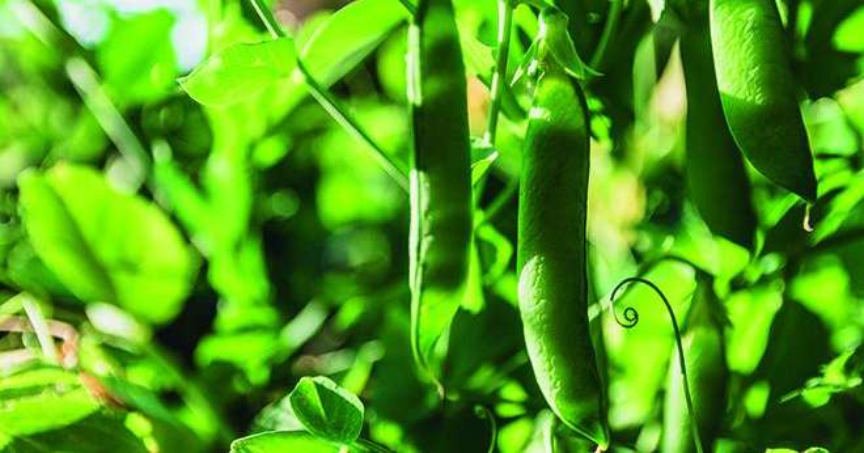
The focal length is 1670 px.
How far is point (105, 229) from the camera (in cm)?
40.5
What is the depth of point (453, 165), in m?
0.319
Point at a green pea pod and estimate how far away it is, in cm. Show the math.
Pixel: (557, 250)
Edge pixels: (545, 11), (576, 431)
Apparent size = sqrt((576 - 545)^2 + (431 - 11)^2) = 421 px
Real size: about 7.8 cm
Distance from the camera = focal length * real size / apparent size = 1670 * 7.8 / 421 = 30.9 cm
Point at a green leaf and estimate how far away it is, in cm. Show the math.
Pixel: (106, 242)
Edge pixels: (20, 178), (183, 299)
Apparent size = sqrt((183 - 20)^2 + (299 - 178)^2) = 203 px
Real size: about 4.9 cm
Distance from the camera = focal length * real size / apparent size = 1670 * 4.9 / 203 = 40.3 cm
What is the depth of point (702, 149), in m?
0.345
